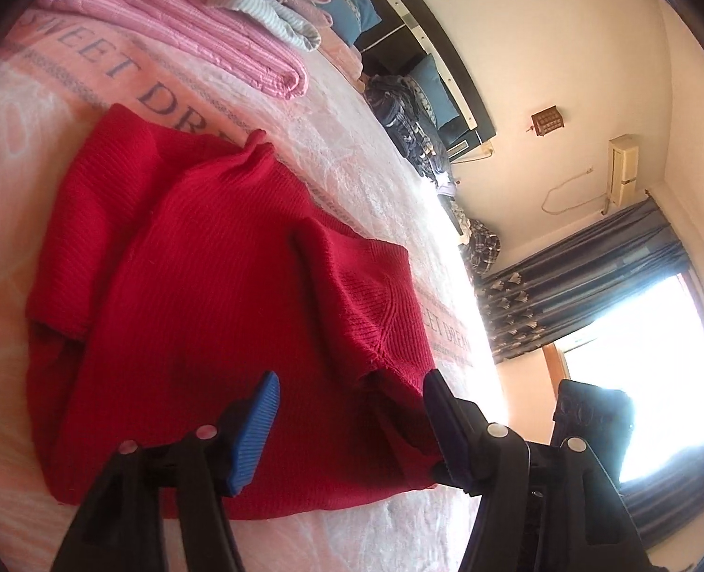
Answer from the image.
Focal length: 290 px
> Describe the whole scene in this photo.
A folded red knit garment lies on a bed with a pale pink and white patterned cover, with black gripper fingers in front of it. More folded knitwear, pillows and a dark headboard are further back. The room is seen tilted, with dark curtains beside a bright window.
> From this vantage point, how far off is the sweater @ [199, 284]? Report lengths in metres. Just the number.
0.14
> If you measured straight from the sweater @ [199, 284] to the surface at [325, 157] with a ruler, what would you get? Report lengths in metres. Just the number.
0.31
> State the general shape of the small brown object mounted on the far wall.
Roughly boxy
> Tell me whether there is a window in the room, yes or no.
Yes, there is.
